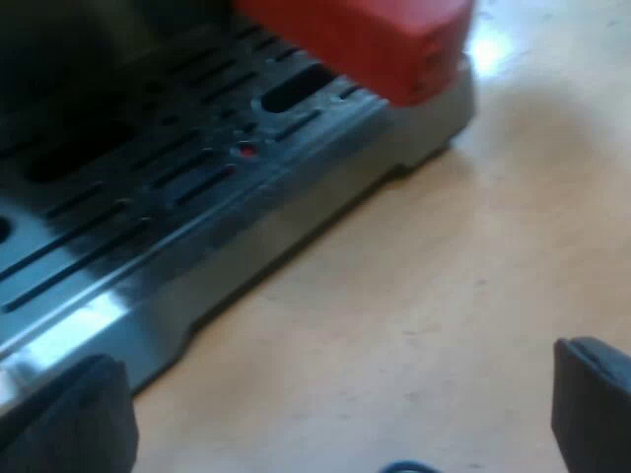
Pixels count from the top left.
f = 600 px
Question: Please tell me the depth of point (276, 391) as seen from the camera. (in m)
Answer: 0.263m.

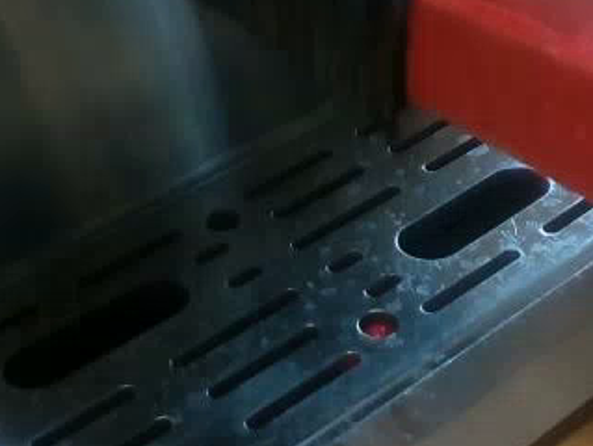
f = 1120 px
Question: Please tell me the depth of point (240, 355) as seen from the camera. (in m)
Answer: 0.288m.

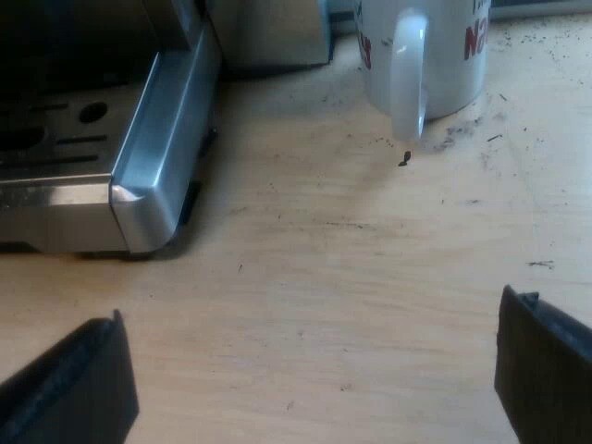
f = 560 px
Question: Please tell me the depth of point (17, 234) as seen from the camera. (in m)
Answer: 0.337m.

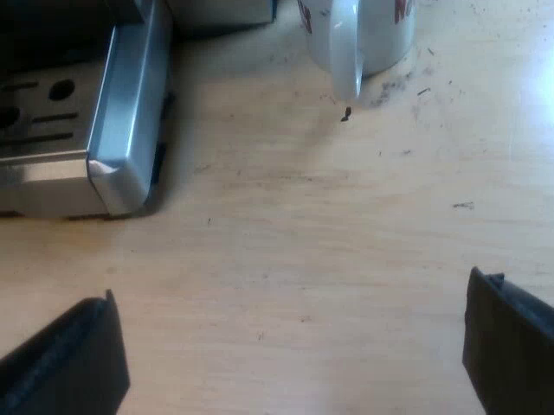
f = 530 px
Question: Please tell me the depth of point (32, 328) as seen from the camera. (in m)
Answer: 0.348m.

